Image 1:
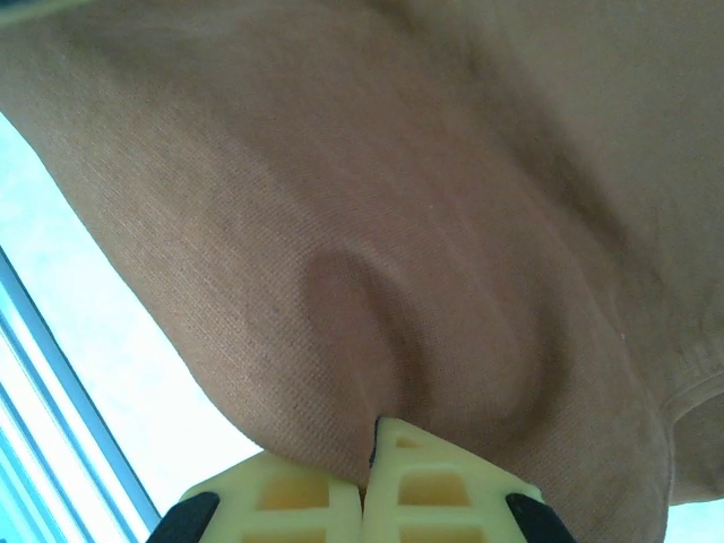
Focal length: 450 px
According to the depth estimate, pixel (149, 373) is 0.225 m from the camera.
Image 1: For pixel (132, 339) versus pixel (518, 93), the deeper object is pixel (132, 339).
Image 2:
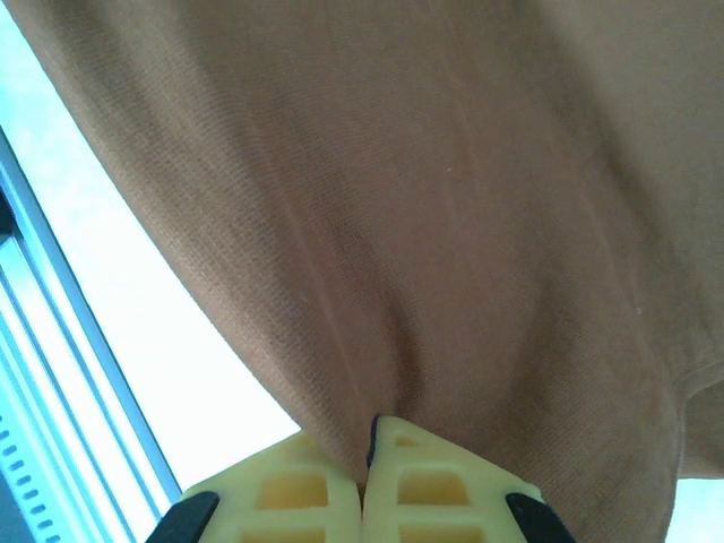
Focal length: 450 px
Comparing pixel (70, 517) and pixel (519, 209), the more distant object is pixel (70, 517).
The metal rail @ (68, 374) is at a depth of 0.268 m.
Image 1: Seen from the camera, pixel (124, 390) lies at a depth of 0.231 m.
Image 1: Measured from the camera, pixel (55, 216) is 0.227 m away.
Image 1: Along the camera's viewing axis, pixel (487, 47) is 0.152 m out.
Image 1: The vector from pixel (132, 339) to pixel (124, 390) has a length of 0.029 m.
